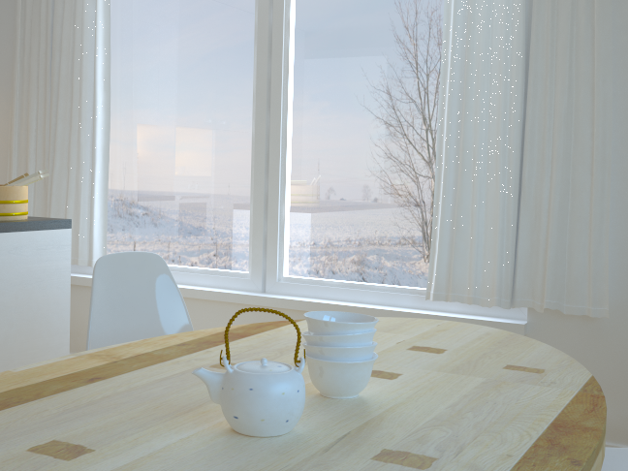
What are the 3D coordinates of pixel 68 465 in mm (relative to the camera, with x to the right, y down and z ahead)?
(-366, 342, 1275)

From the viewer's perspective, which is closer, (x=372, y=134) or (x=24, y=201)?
(x=24, y=201)

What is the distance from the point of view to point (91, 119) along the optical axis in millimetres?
4794

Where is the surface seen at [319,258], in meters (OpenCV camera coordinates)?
(0.03, 0.11, 4.34)

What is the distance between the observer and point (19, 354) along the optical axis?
133 inches

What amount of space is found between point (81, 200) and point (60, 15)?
42.3 inches

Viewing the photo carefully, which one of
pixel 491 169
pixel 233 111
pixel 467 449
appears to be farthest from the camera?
pixel 233 111

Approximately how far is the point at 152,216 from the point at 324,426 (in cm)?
343

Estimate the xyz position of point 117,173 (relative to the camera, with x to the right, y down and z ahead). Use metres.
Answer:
(-1.13, -0.35, 4.89)

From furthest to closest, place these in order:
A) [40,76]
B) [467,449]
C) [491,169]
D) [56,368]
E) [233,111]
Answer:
[40,76] > [233,111] > [491,169] > [56,368] > [467,449]

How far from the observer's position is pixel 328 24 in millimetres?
4246

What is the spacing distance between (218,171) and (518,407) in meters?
3.10

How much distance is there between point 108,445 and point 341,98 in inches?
121

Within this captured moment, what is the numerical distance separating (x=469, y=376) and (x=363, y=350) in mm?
368

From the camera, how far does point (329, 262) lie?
431cm

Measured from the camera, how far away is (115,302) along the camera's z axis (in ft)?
8.90

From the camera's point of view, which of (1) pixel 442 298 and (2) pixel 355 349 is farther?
(1) pixel 442 298

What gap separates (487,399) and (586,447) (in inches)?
12.0

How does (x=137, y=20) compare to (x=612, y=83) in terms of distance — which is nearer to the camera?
(x=612, y=83)

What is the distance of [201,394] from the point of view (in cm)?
170

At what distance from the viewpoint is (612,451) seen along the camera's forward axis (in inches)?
90.0

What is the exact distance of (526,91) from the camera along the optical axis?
12.2 feet

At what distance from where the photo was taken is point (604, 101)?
3529 millimetres
